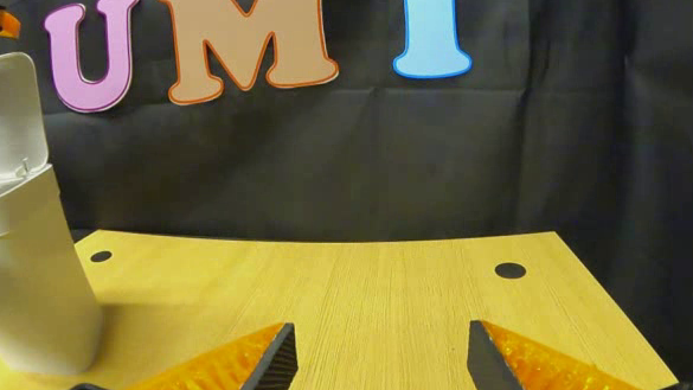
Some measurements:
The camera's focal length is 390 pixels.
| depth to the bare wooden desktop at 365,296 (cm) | 56.1 |
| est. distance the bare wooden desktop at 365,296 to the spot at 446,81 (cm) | 45.9 |
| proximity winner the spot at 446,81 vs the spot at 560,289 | spot at 560,289 |
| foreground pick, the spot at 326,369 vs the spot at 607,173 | spot at 326,369 |
